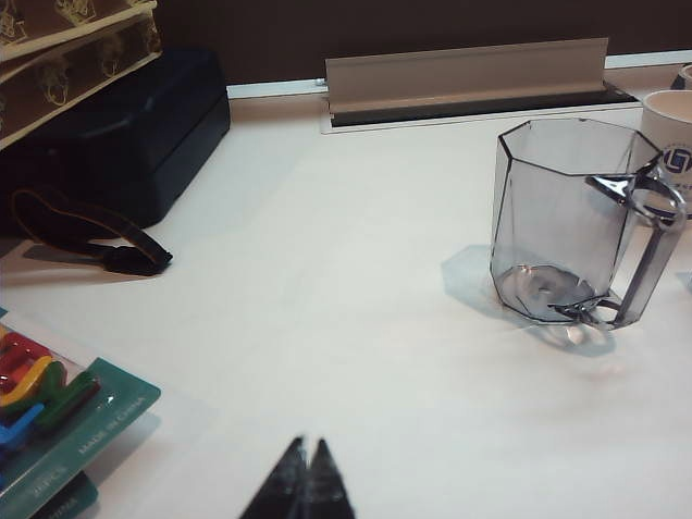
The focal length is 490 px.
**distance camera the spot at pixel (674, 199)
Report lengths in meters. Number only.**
0.224

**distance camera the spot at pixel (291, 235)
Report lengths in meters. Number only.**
0.398

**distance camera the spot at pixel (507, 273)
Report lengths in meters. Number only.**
0.295

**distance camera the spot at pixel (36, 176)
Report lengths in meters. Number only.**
0.371

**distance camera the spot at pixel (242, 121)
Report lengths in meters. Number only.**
0.620

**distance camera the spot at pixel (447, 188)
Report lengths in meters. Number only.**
0.446

